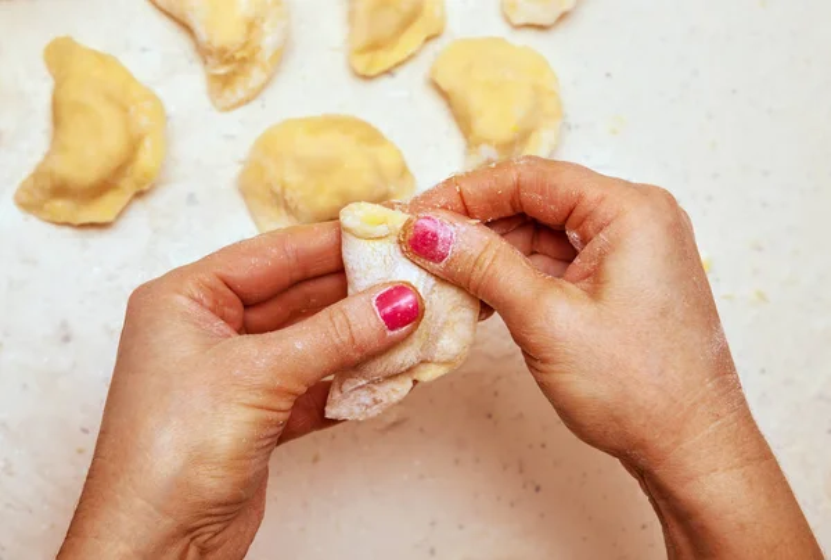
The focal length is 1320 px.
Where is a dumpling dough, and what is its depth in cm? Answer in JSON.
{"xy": [423, 344], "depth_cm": 43.4}
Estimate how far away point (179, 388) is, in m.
0.396
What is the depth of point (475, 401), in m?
0.522
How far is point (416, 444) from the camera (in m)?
0.520
